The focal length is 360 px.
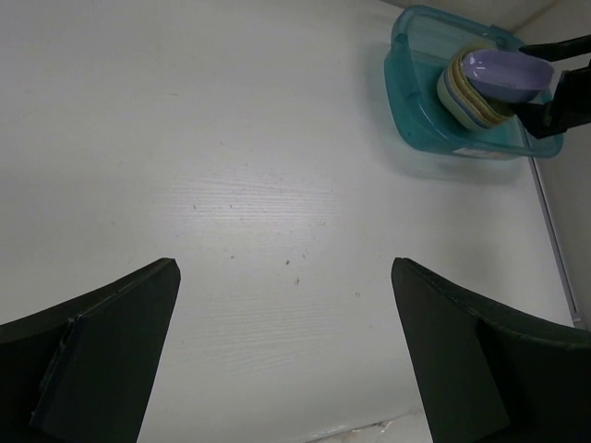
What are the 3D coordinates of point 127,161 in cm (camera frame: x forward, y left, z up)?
(40.1, 19.0, 7.3)

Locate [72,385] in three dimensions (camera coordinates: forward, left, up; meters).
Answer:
(0.081, 0.051, -0.036)

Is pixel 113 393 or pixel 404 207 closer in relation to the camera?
pixel 113 393

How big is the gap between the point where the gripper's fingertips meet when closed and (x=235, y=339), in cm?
28.0

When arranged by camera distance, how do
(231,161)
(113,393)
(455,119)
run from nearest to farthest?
(113,393), (231,161), (455,119)

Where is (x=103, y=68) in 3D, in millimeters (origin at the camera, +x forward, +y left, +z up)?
(416, 226, 184)

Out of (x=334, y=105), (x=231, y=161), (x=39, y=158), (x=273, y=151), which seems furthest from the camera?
(x=334, y=105)

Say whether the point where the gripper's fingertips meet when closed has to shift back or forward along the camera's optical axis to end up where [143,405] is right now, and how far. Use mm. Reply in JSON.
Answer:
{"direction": "back", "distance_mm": 32}

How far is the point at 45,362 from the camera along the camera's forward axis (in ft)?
0.24

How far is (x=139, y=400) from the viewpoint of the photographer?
114 mm

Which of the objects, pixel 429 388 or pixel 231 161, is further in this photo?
pixel 231 161

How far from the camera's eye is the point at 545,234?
2.274 feet

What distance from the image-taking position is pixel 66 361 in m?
0.08

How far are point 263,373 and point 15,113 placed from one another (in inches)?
14.91

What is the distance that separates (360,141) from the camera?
55.5cm

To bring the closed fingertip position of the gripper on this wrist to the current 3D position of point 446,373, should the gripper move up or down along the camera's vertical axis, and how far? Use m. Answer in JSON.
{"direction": "down", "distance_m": 0.024}

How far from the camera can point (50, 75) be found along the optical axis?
1.278 ft

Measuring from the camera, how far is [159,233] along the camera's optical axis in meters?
0.40

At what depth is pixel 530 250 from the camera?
66.2 cm

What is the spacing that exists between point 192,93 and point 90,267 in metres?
0.24

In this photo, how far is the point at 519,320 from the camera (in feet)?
0.27

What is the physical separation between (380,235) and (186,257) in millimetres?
274

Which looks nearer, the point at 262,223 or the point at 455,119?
the point at 262,223

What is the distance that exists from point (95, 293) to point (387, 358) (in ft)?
1.44

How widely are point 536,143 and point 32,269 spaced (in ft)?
2.66

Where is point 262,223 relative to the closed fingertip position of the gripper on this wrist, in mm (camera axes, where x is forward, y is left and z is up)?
(301, 38, 20)

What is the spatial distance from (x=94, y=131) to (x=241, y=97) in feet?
0.61
